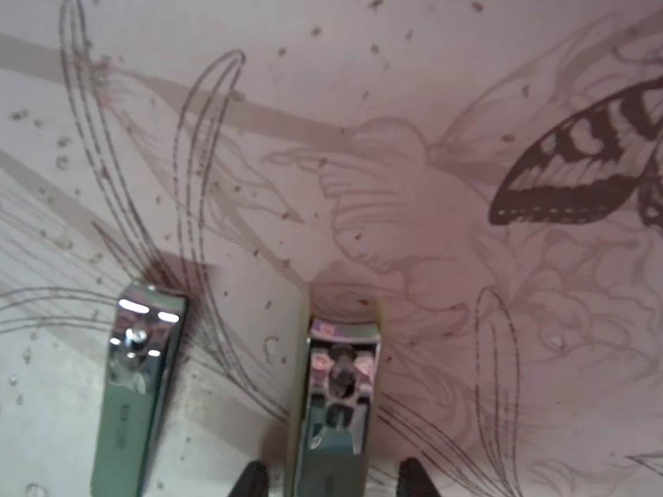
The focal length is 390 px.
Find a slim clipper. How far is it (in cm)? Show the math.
Position in the image: (148, 322)
Endpoints: (104, 390), (161, 402)
Span in pixels = √((161 − 104)² + (402 − 390)²) = 58 px
Physical span ≈ 1.1 cm
Depth = focal length × physical span ÷ span in pixels = 390 × 1.1 ÷ 58 = 7.4 cm
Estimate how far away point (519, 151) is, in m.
0.083
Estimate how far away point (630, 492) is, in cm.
10.7
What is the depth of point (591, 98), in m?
0.081
